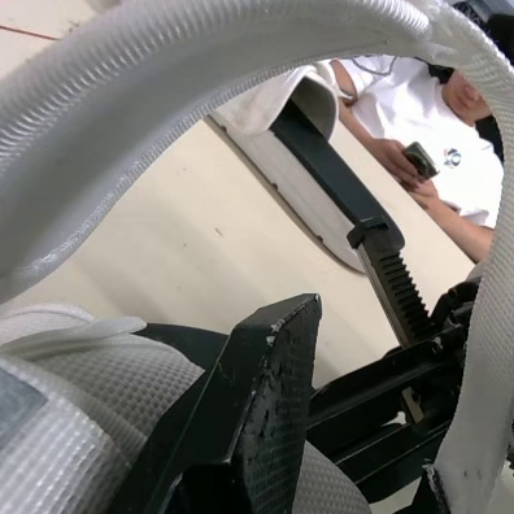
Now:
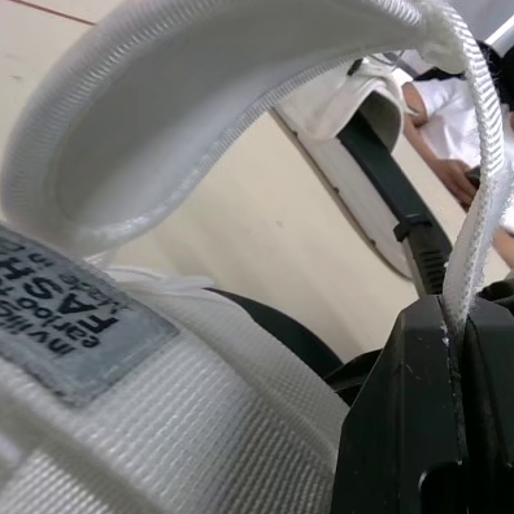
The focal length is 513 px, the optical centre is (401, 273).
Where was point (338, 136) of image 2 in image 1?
[271, 129]
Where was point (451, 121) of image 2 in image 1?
[381, 98]
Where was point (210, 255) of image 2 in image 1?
[143, 278]
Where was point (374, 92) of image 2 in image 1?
[305, 78]
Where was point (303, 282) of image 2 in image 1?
[249, 293]
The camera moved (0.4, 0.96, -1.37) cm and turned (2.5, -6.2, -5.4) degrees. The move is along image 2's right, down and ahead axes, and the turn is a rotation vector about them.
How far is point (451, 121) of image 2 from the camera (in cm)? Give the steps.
In image 1: (381, 98)
Lens distortion: small
Without the rotation = (381, 98) rotated by (-2.5, 6.2, 5.4) degrees = (452, 124)
Parallax in y = 124 − 121 = 3 px, too small to triangulate
Depth by eye ≈ 113.8 cm
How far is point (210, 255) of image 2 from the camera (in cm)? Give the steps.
In image 1: (143, 278)
Lens distortion: small
Without the rotation = (143, 278) rotated by (-2.5, 6.2, 5.4) degrees = (209, 279)
Parallax in y = 279 − 255 = 24 px
Pixels from centre = 279 − 273 = 6 px
Depth = (focal length × move down − pixels from centre × move ahead) ÷ parallax = (513 × 0.96 − 6 × (-1.37)) ÷ 24 = (492.48 − (-8.22)) ÷ 24 = 500.7 ÷ 24 = 20.9 cm
